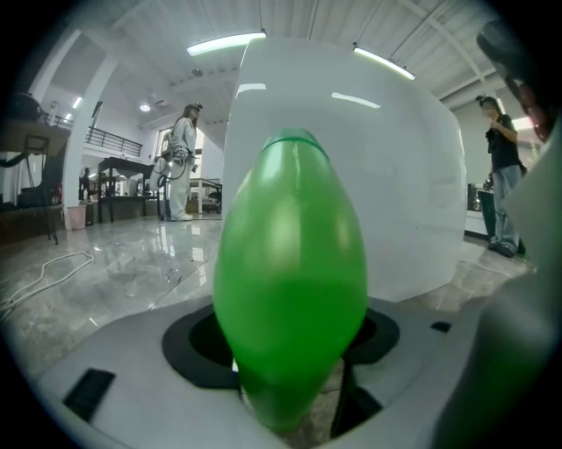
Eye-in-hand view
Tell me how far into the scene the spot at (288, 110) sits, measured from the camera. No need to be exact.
16 cm
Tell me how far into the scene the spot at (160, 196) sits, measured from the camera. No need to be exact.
199 cm
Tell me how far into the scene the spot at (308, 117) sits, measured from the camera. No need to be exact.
16 cm
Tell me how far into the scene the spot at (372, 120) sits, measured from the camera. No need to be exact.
16 cm
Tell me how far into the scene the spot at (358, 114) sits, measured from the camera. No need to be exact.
16 cm
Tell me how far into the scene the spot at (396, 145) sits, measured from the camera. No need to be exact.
17 cm
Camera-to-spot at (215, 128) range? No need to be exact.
378 cm
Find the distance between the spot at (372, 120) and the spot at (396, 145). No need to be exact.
6 cm
